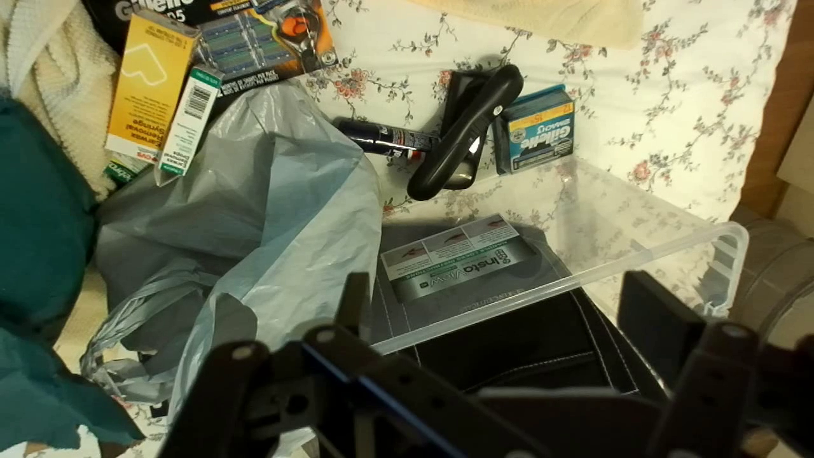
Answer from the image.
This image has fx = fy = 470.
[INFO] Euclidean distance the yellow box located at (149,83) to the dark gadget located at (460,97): 32.7 centimeters
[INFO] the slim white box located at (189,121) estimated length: 12.4 centimeters
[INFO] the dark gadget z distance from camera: 56.0 centimeters
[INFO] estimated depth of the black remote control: 55.0 centimeters
